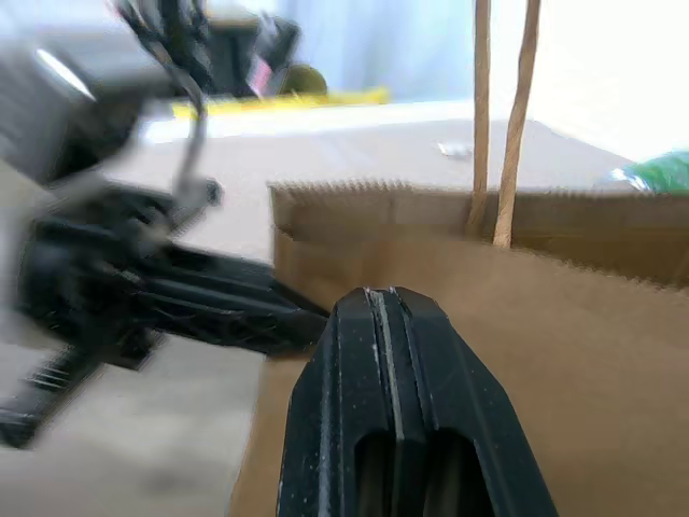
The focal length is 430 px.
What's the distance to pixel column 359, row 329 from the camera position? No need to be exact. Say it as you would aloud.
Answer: Three inches
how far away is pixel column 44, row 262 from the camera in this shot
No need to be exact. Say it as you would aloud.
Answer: Five inches
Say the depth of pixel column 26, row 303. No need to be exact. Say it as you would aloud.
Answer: Five inches
